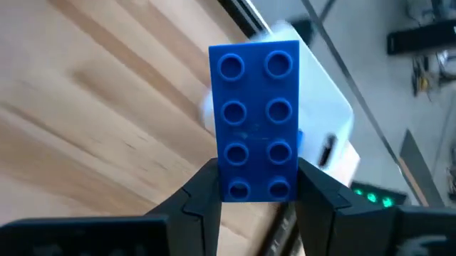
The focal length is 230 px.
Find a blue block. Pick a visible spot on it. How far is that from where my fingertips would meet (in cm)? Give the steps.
Where the fingertips would meet: at (254, 167), depth ≈ 10.9 cm
Blue block: at (254, 120), depth ≈ 8.6 cm
Forward = object depth - fingertip depth = 8.6 - 10.9 = -2.3 cm
Right of the fingertips ≈ -0.2 cm
Down from the fingertips ≈ -2.2 cm
Total distance = sqrt(forward^2 + right^2 + down^2) = sqrt((-2.3)^2 + (-0.2)^2 + (-2.2)^2) = 3.2 cm
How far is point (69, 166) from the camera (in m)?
0.211
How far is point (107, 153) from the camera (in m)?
0.229
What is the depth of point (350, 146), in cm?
52.3
